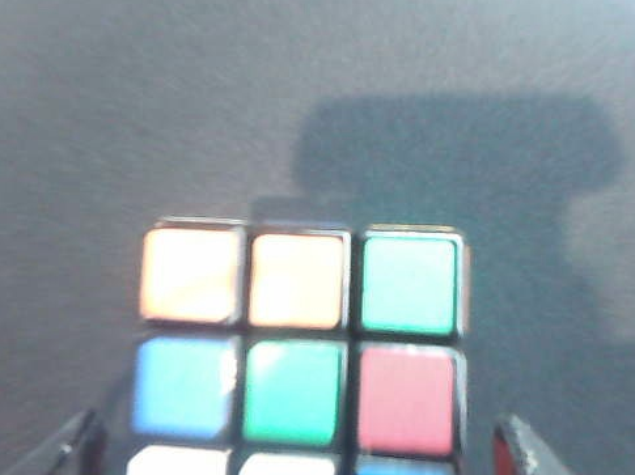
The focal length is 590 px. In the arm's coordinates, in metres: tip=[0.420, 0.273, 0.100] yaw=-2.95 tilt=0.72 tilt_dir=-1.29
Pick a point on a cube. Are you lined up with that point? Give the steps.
Cube: at (301, 335)
Where the gripper would land if lowered vertically: (308, 426)
Gap right in the image ≈ -0.001 m
Gap up in the image ≈ 0.015 m
Image right, in the arm's axes = (cos(yaw), sin(yaw)) = (cos(-2.95), sin(-2.95)) = (-0.982, -0.190)
Image up, in the arm's axes = (-sin(yaw), cos(yaw)) = (0.190, -0.982)
Move = gap right * image right + gap up * image up = -0.001 * (-0.982, -0.190) + 0.015 * (0.190, -0.982) = (0.004, -0.015) m
New position = tip + move = (0.420, 0.273) + (0.004, -0.015) = (0.424, 0.258) m
Length of the move = sqrt(0.004^2 + (-0.015)^2) = 0.016 m
Lined up (within 0.02 m)? 0.016 < 0.02, so yes
